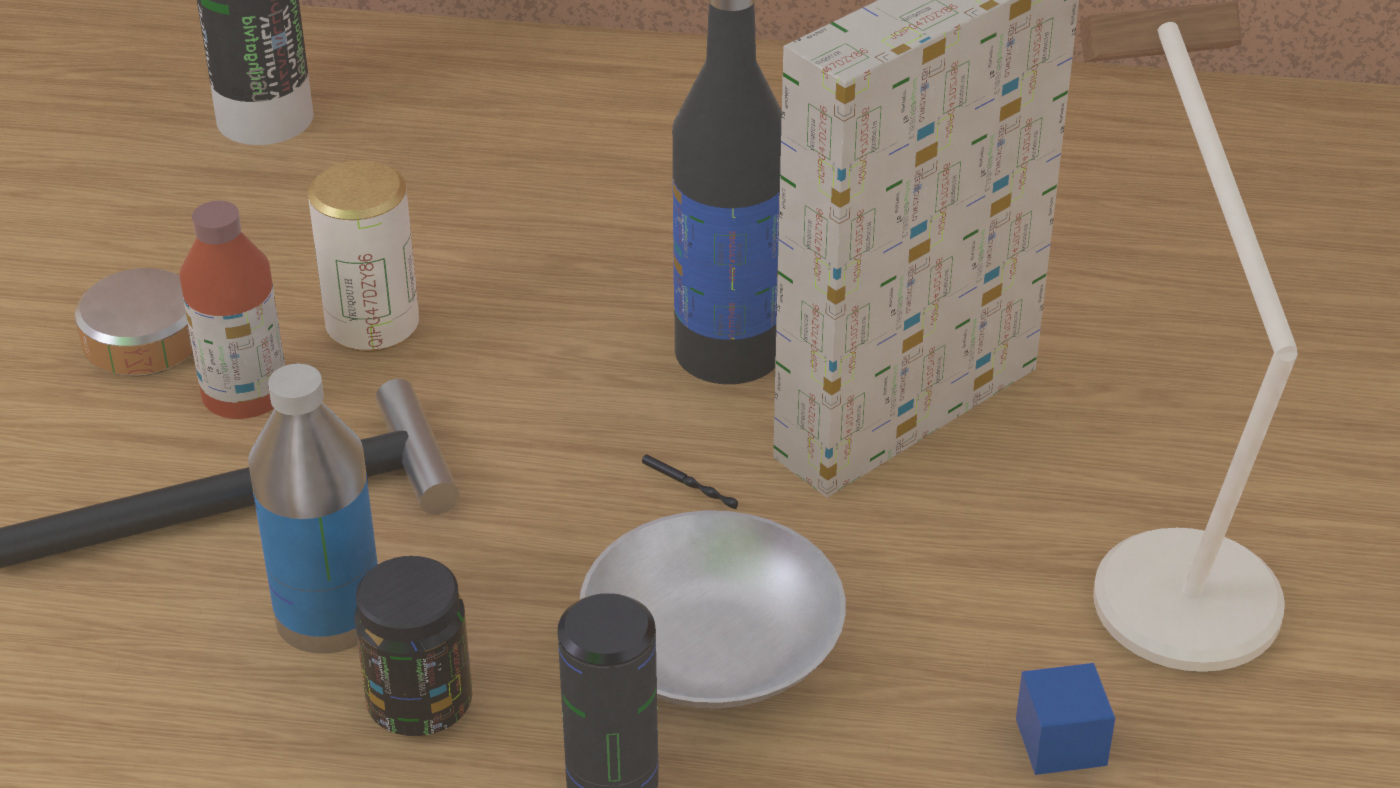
Q: What depth would a depth sensor at the camera report for the block at x=1065, y=718?
A: Roughly 136 centimetres.
Q: Tell me how far into the scene the bottle at x=311, y=513 sits, measured from the camera.
A: Roughly 138 centimetres.
Q: Quick one: depth of the hammer at x=235, y=490?
A: Roughly 154 centimetres.
Q: In terms of depth, which comes first from the camera: the spot at x=901, y=134 or the spot at x=1163, y=4?
A: The spot at x=901, y=134.
Q: need distance the bottle at x=311, y=513 to the spot at x=1163, y=4
A: Roughly 88 centimetres.
Q: Along the viewing direction, how far away is the spot at x=322, y=202?
A: Roughly 160 centimetres.
Q: Give me the direct distance from the hammer at x=235, y=490 to the block at x=1065, y=718.
A: Roughly 55 centimetres.
Q: Along the viewing direction, how far away is the spot at x=1041, y=433?
A: Roughly 161 centimetres.
